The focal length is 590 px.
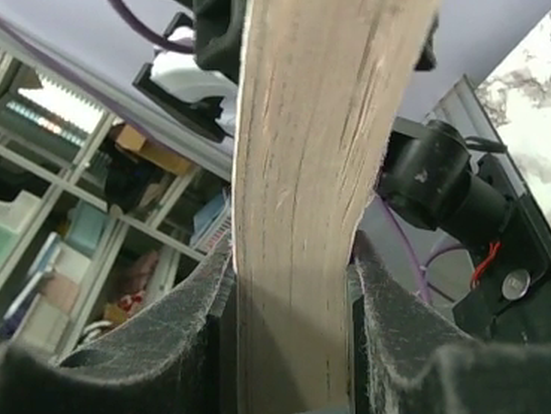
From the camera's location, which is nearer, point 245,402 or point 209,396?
point 209,396

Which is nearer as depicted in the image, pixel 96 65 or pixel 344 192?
pixel 344 192

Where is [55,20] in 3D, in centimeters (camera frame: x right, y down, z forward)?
(-28.4, -24.2, 76.6)

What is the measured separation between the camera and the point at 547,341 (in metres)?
0.451

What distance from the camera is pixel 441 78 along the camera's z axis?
0.793 meters

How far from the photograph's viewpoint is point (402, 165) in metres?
0.506

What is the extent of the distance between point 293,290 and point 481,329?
0.453 metres

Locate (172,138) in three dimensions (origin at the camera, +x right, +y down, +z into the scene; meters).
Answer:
(-0.142, -0.096, 0.822)

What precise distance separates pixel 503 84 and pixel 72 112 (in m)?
2.261

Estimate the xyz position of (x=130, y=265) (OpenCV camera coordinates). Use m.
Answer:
(-0.734, 0.293, 3.096)

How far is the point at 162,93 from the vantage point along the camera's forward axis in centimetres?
59.4

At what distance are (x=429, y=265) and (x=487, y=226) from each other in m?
0.115

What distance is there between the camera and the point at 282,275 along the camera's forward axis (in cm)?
11.8

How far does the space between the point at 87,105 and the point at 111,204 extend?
45.4cm

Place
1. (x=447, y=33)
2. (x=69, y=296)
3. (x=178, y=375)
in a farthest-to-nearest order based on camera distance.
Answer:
(x=69, y=296)
(x=447, y=33)
(x=178, y=375)

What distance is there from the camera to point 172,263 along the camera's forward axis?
2.887 m

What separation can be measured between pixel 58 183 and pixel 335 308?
2.686 m

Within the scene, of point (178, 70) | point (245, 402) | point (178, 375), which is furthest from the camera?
point (178, 70)

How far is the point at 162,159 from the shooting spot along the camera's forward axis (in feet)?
8.000

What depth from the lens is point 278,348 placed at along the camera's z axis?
12.2 centimetres

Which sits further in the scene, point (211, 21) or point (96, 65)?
point (96, 65)

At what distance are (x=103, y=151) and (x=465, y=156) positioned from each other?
2.212 m

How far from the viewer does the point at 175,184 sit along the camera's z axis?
2.549 m
